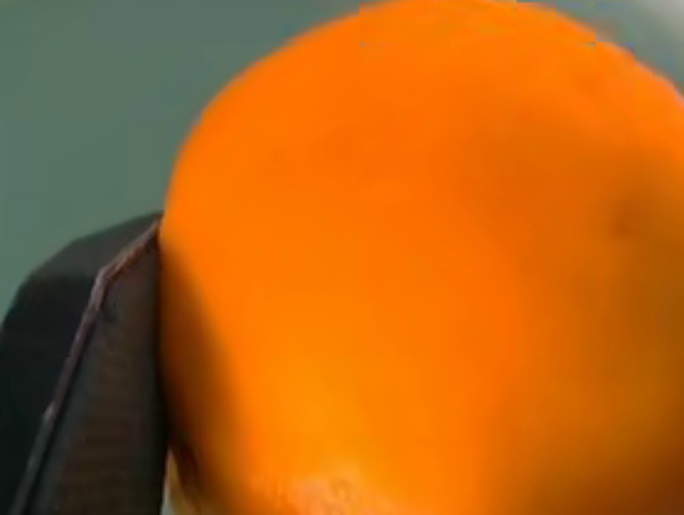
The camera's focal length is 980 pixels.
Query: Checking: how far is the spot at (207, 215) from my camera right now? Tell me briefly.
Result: Relative to the camera, the spot at (207, 215) sits at a depth of 0.086 m.
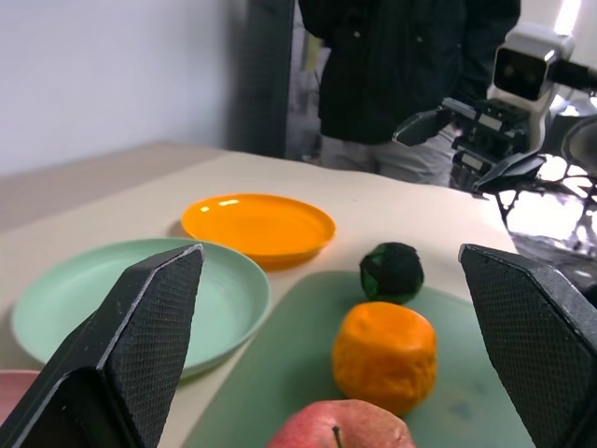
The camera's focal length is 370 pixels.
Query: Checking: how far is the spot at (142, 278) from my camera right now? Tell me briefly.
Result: Relative to the camera, the spot at (142, 278) sits at a depth of 0.072 m.
